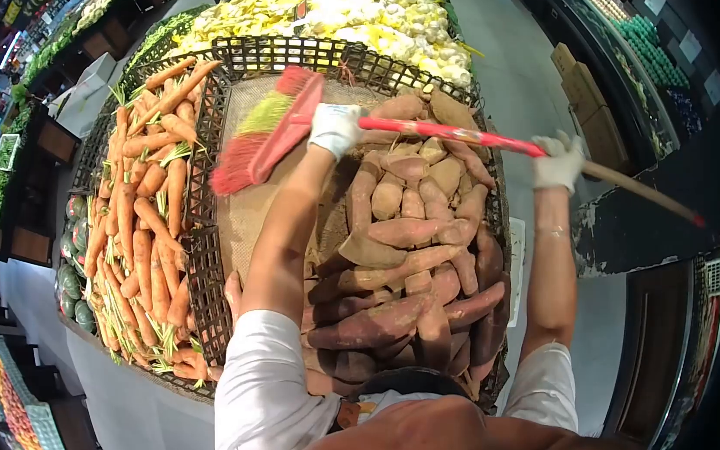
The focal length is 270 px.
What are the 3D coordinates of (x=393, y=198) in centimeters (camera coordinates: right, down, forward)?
(6.5, -5.1, 50.8)

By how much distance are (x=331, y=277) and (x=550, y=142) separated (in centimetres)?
42.5

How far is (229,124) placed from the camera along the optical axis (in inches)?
21.06

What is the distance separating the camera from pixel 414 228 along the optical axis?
448mm

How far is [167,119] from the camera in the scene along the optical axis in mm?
403

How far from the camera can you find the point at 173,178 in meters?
0.395

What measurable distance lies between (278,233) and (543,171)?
0.388m

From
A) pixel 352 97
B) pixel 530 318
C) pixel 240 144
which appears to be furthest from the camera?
pixel 352 97

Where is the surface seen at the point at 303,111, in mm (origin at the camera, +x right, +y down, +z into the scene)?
(-117, -240, 516)

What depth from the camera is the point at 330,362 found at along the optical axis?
16.19 inches

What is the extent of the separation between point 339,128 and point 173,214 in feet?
1.071

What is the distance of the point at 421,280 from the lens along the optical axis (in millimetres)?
427

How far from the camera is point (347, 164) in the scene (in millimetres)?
573

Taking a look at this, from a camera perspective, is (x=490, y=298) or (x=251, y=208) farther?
(x=251, y=208)

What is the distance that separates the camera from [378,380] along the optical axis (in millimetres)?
292

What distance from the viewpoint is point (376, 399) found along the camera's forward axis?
0.901 feet

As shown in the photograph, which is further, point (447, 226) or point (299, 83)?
point (299, 83)

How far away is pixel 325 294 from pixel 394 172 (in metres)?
0.263

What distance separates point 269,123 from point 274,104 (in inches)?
2.26

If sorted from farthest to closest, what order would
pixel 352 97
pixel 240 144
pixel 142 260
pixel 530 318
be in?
pixel 352 97, pixel 240 144, pixel 142 260, pixel 530 318

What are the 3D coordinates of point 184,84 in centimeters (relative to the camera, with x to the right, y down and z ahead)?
(-35.8, -29.4, 40.3)

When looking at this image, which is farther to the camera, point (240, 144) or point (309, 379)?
point (240, 144)

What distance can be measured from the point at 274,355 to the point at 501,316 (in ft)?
1.375
